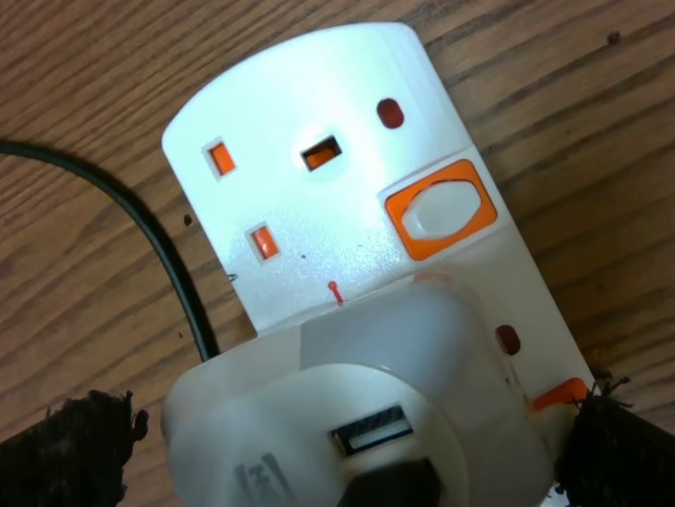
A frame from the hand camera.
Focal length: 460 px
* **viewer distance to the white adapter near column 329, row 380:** 7.1 cm
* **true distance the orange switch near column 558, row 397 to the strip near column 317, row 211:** 6.7 cm
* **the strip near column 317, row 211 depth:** 10.1 cm
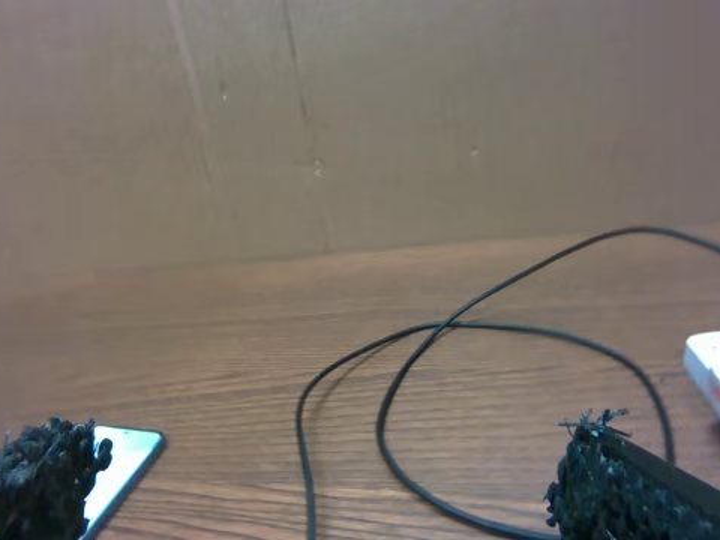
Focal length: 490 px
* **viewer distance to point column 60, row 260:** 74.5 cm
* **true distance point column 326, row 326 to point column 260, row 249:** 23.0 cm
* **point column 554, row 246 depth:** 57.3 cm
